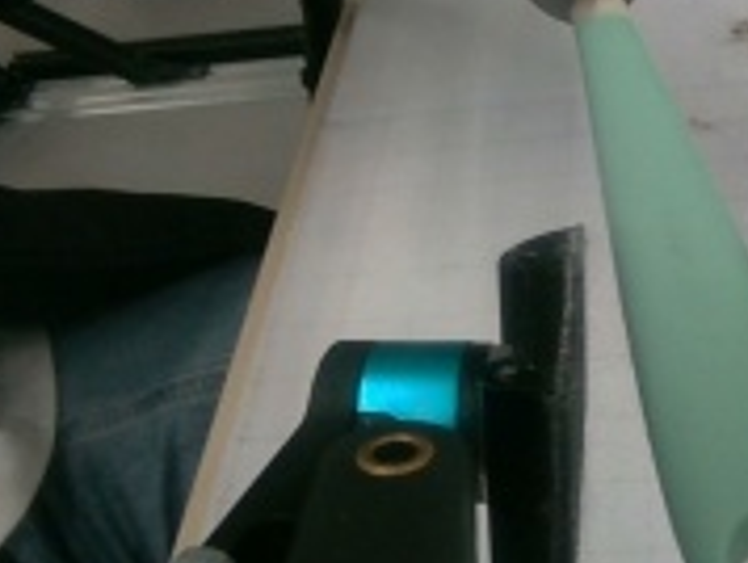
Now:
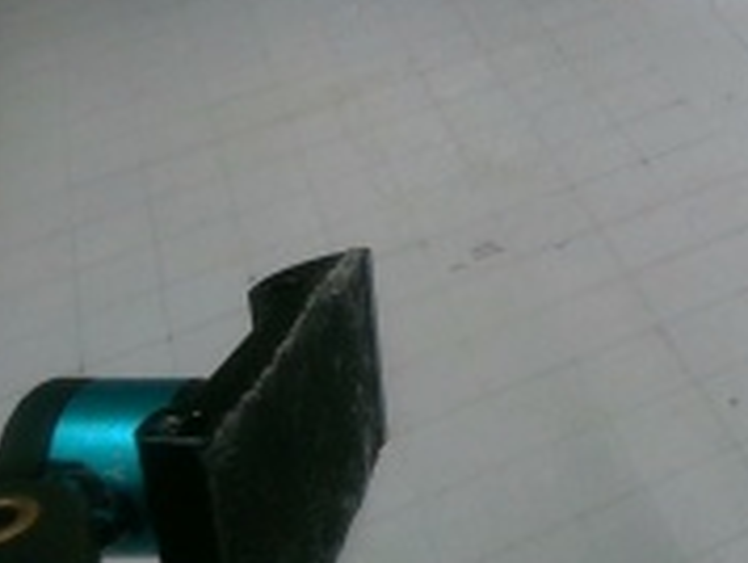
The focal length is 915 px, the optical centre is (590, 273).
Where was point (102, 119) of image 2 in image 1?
[457, 275]
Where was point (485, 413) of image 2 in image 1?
out of view
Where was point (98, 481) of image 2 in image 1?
on the gripper
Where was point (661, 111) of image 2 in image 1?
out of view
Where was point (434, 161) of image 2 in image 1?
out of view
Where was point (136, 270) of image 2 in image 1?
hidden
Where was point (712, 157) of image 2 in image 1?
out of view
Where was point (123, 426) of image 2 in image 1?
on the gripper
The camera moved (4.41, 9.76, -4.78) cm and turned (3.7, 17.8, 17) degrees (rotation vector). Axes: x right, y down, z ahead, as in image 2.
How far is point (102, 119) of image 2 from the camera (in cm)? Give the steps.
Match in image 1: (457, 275)
Lens distortion: small
With the camera's turn undone = (457, 275) rotated by (-3.7, -17.8, -17) degrees = (162, 425)
Disparity in y = 425 − 119 = 306 px
Pixels from centre = 425 − 273 = 152 px
Depth = (focal length × move down − pixels from centre × move ahead) / disparity = (915 × 9.76 − 152 × (-4.78)) / 306 = (8930.4 − (-726.56)) / 306 = 9656.96 / 306 = 31.6 cm
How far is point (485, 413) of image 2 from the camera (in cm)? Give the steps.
Match in image 1: out of view, so can't triangulate
Estimated depth ≈ 22.1 cm
